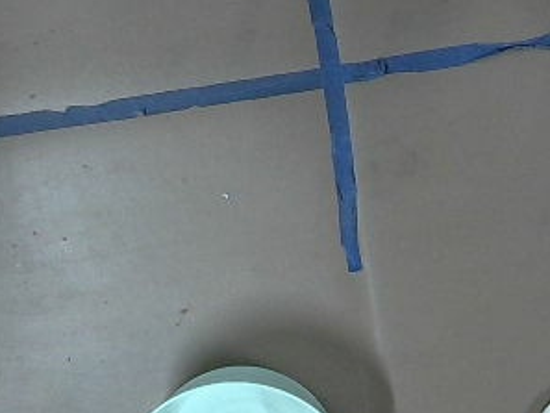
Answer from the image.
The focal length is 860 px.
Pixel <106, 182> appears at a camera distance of 43 centimetres.
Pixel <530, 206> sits 43 centimetres from the camera.
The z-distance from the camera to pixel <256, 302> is 45 centimetres.
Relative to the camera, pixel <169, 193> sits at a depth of 43 centimetres.
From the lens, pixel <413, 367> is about 45 centimetres away.
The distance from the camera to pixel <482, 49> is 41 centimetres.
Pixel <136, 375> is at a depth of 46 centimetres.
